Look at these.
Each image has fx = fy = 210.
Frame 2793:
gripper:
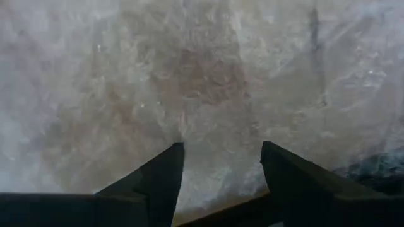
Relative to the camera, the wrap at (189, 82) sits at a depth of 0.100 metres.
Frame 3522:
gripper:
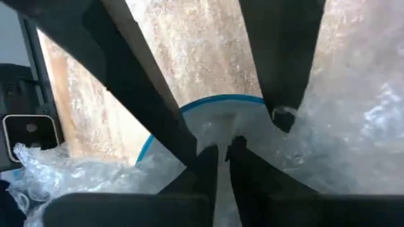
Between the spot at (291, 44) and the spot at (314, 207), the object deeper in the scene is the spot at (291, 44).
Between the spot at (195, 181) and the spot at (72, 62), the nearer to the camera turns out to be the spot at (195, 181).
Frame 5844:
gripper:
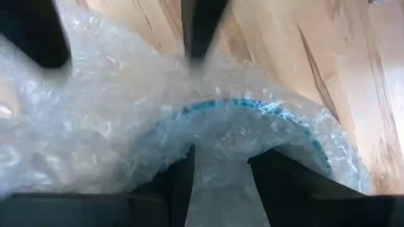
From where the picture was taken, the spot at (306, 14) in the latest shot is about 0.180 metres away.
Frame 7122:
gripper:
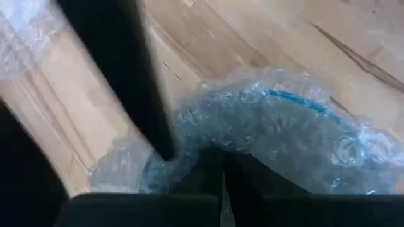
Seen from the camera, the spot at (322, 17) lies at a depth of 0.177 metres.
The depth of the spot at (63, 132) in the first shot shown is 0.104 metres.
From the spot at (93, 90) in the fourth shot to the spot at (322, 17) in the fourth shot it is 0.228 metres.
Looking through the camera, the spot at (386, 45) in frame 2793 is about 0.099 metres away.
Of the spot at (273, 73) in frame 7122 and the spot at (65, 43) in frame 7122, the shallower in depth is the spot at (273, 73) in frame 7122.
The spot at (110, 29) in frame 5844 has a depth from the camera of 0.150 metres.
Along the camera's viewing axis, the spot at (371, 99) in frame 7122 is 0.162 metres out.
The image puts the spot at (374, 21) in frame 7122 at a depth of 0.170 metres.
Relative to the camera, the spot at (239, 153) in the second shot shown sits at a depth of 0.090 metres.
